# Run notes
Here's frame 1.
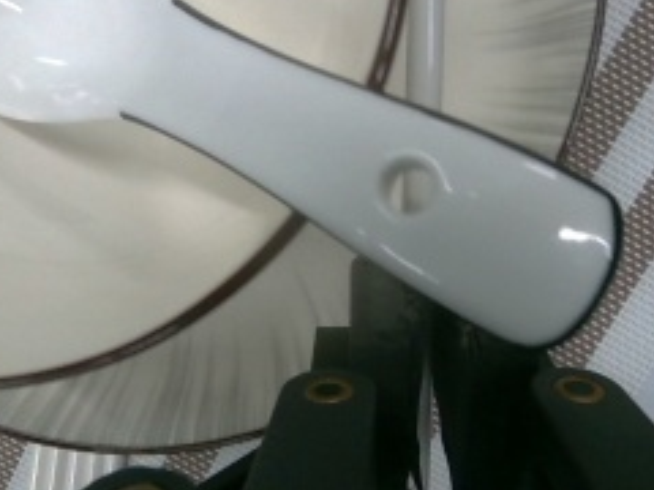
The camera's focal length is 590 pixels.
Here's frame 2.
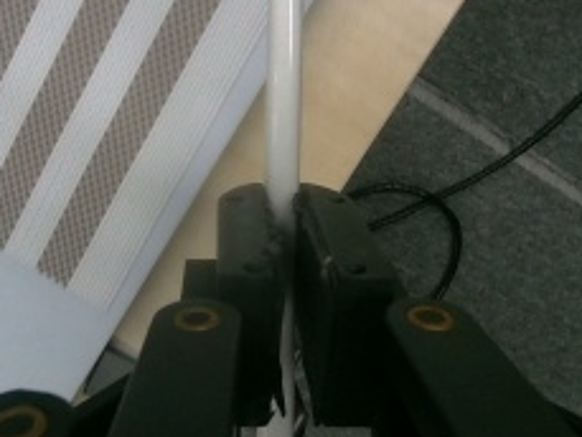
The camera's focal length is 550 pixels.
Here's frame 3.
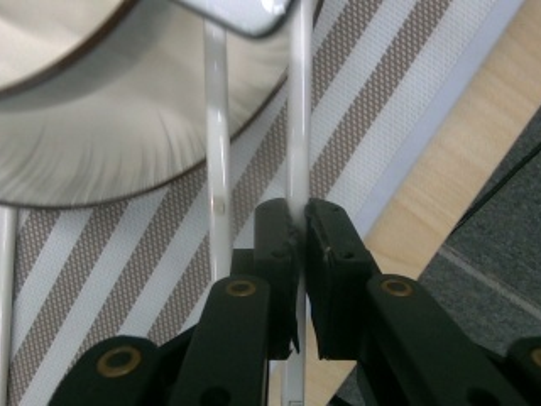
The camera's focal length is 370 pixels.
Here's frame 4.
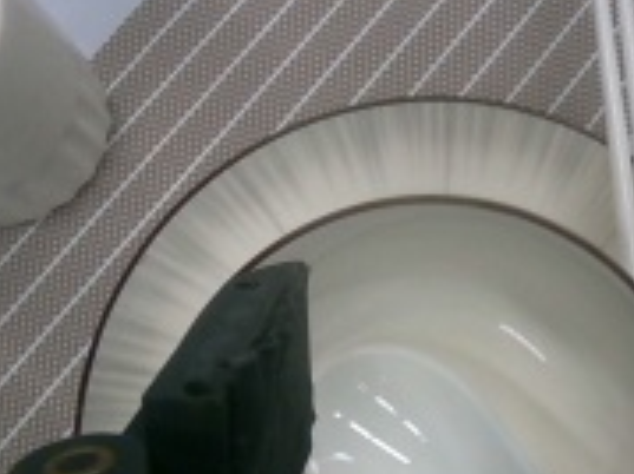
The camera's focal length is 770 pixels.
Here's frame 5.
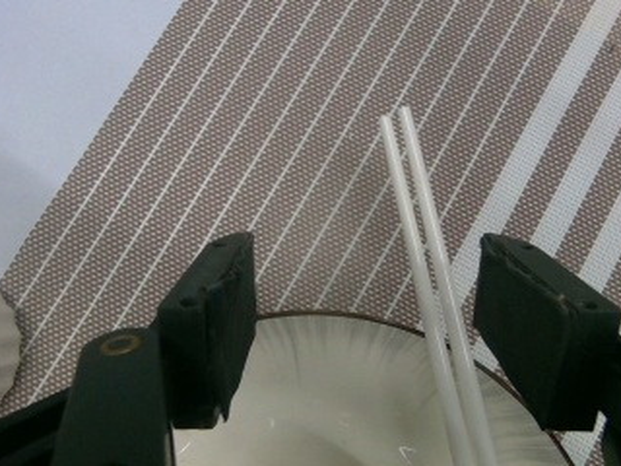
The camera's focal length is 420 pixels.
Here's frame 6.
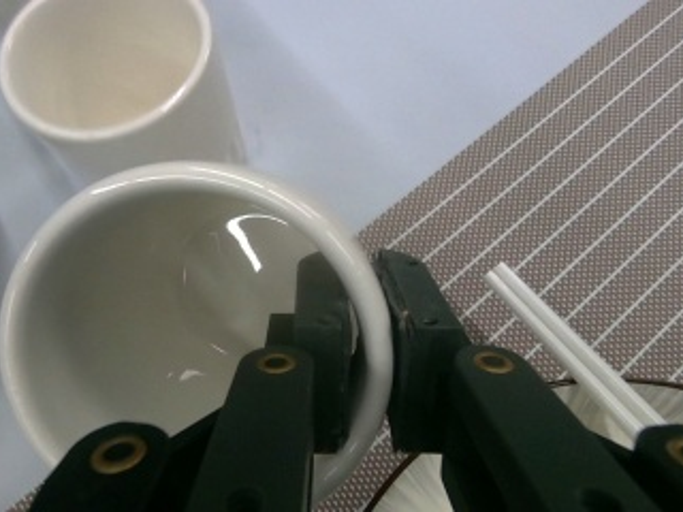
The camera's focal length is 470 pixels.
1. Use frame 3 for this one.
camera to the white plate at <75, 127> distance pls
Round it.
0.14 metres, roughly.
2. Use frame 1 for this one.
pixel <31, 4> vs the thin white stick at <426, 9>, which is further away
Pixel <31, 4>, I'd say.
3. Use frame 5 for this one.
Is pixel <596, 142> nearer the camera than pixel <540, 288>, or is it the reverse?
Pixel <540, 288> is nearer the lens.
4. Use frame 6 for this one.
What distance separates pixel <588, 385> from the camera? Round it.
0.13 metres.
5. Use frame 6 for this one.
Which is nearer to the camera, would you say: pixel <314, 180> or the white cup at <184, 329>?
Looks like the white cup at <184, 329>.
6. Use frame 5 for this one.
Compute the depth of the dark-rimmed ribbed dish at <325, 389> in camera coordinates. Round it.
Approximately 0.16 metres.
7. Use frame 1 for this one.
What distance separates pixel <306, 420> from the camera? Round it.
Roughly 0.06 metres from the viewpoint.
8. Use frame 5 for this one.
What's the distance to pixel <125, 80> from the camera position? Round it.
Roughly 0.18 metres.
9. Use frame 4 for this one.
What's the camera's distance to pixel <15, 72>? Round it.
Its depth is about 0.20 metres.
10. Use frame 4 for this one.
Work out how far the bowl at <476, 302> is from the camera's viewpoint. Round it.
It's roughly 0.19 metres from the lens.
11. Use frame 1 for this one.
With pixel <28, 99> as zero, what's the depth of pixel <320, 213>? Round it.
-0.05 metres.
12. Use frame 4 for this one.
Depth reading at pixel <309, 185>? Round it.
Looks like 0.22 metres.
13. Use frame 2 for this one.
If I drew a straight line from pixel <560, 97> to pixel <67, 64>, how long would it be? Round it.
About 0.83 metres.
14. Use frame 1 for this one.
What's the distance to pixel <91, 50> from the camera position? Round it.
Somewhere near 0.10 metres.
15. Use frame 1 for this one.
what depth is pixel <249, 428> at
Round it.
Its depth is about 0.12 metres.
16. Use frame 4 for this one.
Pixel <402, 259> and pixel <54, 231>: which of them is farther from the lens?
Probably pixel <54, 231>.
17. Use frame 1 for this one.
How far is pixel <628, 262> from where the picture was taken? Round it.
Around 0.14 metres.
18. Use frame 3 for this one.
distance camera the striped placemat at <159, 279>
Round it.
Approximately 0.16 metres.
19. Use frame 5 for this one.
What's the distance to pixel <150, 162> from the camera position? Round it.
Its depth is about 0.17 metres.
